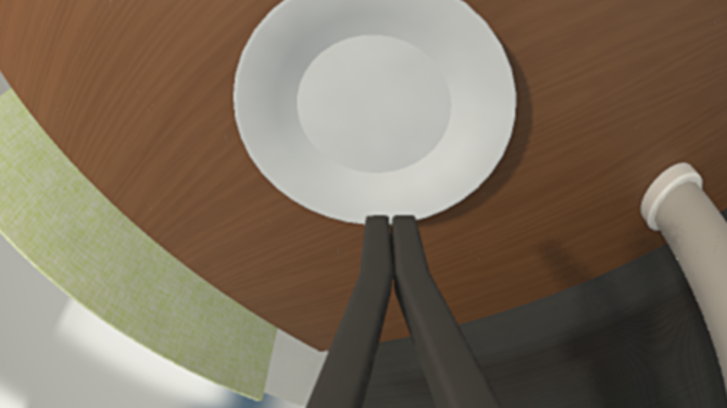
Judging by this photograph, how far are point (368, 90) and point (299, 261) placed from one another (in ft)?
0.739

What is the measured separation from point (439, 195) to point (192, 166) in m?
0.231

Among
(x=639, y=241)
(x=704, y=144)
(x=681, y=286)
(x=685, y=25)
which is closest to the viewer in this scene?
(x=685, y=25)

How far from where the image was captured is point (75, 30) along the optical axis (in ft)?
0.573

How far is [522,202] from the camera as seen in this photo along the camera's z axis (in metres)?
0.278

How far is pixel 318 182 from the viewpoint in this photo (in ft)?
0.865

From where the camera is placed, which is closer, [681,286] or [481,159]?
[481,159]

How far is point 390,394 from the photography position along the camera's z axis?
576mm

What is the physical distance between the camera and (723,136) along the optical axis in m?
0.186

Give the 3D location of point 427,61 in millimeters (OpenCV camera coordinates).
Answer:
(43, -96, 195)

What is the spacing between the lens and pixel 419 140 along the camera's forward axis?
0.239 meters

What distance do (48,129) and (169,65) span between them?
0.242m

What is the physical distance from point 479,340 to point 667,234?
1.348 ft

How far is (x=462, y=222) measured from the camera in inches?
11.89

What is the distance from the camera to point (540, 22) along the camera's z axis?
168 mm

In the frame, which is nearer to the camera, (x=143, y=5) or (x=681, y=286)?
(x=143, y=5)

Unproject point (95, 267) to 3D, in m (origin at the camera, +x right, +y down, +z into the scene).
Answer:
(-0.445, 0.108, 0.390)

